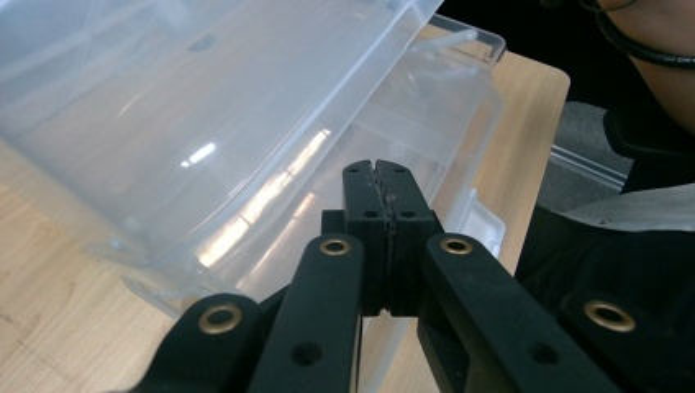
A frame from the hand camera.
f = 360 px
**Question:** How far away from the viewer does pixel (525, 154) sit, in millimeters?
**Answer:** 437 mm.

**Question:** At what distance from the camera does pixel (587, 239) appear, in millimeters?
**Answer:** 400 mm.

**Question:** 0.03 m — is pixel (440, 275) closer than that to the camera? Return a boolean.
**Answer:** False

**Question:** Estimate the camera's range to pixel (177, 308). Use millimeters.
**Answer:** 305 mm.

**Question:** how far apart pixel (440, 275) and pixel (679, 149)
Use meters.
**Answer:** 0.508 m.

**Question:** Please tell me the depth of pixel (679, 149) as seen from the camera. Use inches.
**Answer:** 16.2 in.

